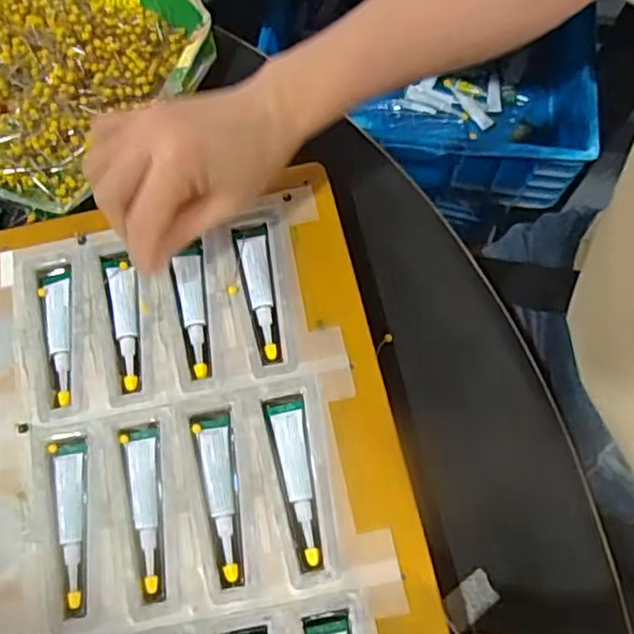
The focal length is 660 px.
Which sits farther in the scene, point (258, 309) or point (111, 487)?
point (258, 309)

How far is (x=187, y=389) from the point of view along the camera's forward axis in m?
0.380

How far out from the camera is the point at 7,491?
360mm

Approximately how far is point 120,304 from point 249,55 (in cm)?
24.2

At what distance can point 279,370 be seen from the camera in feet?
1.253

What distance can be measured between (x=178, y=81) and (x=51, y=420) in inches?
9.82

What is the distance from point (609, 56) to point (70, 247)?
2.014ft

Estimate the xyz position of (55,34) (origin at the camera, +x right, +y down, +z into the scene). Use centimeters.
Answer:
(-20.2, -21.9, 49.0)

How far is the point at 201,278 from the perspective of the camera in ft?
1.324

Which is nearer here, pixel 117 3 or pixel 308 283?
pixel 308 283

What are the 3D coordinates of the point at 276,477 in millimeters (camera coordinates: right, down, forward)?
(-23, 87, 361)

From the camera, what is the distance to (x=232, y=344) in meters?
0.392

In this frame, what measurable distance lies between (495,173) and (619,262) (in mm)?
463

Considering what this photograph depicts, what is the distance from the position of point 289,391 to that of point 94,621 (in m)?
0.157

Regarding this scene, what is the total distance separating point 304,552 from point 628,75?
2.071 ft

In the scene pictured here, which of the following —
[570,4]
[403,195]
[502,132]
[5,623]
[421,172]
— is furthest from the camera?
[502,132]

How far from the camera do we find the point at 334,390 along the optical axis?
37.8 centimetres

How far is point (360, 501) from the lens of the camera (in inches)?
14.07

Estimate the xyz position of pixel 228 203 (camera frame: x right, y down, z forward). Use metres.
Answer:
(-0.048, -0.061, 0.354)

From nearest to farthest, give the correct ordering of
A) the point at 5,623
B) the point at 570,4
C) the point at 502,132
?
1. the point at 5,623
2. the point at 570,4
3. the point at 502,132

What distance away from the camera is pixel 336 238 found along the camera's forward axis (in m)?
0.411

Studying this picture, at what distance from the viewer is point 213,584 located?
13.56 inches

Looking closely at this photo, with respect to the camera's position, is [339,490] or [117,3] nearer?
[339,490]
